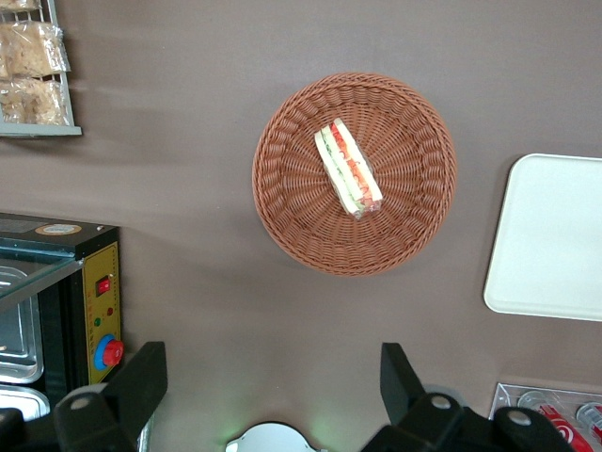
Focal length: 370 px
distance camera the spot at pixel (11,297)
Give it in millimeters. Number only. 398
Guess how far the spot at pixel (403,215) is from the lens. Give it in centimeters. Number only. 57.5
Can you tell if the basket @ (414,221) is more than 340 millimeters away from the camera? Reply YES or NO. YES
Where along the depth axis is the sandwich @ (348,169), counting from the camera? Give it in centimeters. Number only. 47.9
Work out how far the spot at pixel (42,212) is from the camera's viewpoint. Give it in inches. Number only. 24.6
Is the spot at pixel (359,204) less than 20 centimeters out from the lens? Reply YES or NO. NO
